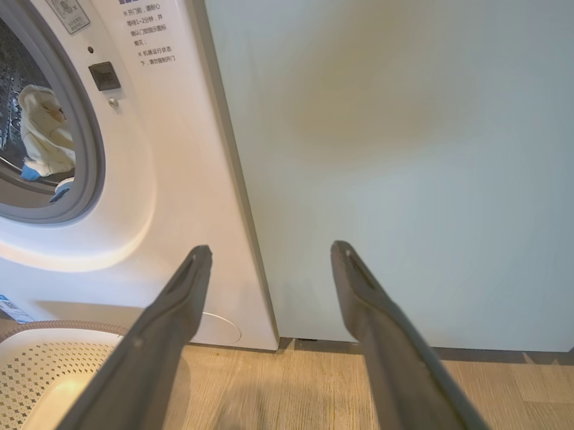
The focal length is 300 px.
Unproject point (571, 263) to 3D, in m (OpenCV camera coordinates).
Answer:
(0.294, 0.050, 0.302)

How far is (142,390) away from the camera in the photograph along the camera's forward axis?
0.058 metres

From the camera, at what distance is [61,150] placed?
44.6cm

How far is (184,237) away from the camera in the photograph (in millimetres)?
340

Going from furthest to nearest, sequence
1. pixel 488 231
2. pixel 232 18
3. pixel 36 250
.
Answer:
pixel 36 250, pixel 488 231, pixel 232 18

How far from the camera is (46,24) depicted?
0.224m

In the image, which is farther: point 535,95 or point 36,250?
point 36,250

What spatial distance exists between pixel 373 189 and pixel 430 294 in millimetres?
177

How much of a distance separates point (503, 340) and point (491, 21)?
0.407 meters

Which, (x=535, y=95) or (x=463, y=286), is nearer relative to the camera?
(x=535, y=95)

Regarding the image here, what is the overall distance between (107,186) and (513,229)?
1.412 ft

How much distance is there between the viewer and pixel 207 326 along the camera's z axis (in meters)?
0.474

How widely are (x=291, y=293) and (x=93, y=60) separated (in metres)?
0.329

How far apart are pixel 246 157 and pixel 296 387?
409 mm

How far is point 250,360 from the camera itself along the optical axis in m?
0.522

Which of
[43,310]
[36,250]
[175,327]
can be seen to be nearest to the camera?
[175,327]

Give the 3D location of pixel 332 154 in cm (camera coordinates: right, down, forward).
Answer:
(3.9, -5.1, 25.1)

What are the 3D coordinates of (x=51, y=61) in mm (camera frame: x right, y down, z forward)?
(-207, -135, 239)

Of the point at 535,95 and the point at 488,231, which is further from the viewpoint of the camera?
the point at 488,231

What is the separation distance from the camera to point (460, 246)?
11.92 inches

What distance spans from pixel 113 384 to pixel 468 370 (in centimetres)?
58.4

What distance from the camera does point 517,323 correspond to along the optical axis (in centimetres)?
37.7

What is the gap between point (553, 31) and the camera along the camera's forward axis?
0.180 m
